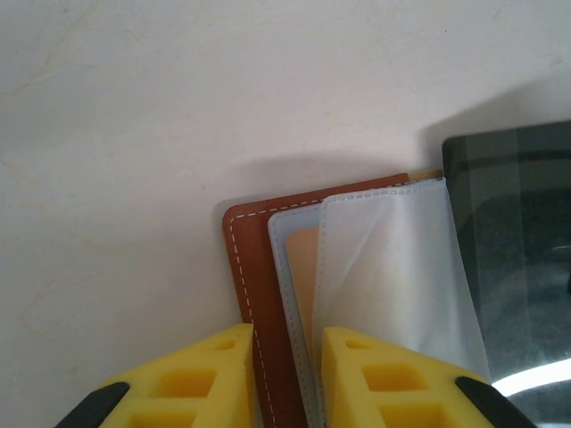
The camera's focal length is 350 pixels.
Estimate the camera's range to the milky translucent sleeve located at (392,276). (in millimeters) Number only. 99
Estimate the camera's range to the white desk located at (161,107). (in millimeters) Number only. 95
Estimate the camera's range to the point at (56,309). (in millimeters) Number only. 89
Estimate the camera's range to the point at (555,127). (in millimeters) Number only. 112
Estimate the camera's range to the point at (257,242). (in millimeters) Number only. 97
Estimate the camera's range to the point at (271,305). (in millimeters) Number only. 97
